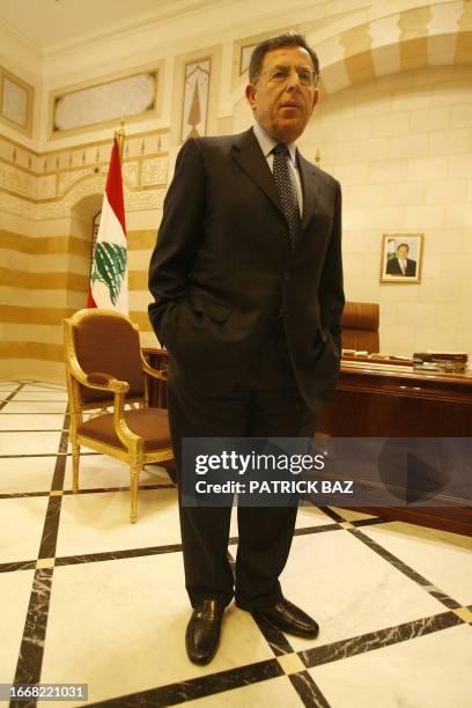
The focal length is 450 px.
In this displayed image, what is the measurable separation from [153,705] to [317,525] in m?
1.36

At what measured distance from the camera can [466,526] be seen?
2.28 m

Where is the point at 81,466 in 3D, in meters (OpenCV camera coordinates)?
(-1.07, 0.78, 3.10)

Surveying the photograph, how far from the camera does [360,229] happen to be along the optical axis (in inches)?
230

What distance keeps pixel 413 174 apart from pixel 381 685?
566cm

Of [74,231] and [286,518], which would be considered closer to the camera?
[286,518]

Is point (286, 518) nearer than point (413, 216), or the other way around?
point (286, 518)

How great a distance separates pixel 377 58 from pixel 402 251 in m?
2.35

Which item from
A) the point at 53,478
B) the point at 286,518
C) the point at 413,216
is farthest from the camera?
the point at 413,216

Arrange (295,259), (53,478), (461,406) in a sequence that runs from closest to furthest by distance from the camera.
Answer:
(295,259), (461,406), (53,478)

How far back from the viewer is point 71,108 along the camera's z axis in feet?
24.4

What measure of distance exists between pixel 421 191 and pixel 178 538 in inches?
204

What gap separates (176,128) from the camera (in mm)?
6410

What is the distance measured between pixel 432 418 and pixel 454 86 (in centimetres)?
491

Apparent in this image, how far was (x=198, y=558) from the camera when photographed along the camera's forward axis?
4.50ft

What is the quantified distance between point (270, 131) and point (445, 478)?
2.04m

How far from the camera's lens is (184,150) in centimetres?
124

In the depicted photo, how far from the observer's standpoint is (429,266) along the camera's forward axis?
550 cm

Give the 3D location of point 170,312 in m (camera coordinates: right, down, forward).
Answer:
(-0.18, -0.11, 1.20)

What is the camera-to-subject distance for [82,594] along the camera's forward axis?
5.29ft

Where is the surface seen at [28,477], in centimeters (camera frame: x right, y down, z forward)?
(-131, 77, 280)

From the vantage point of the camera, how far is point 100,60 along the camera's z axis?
7168 mm

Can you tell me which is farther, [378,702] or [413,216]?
[413,216]
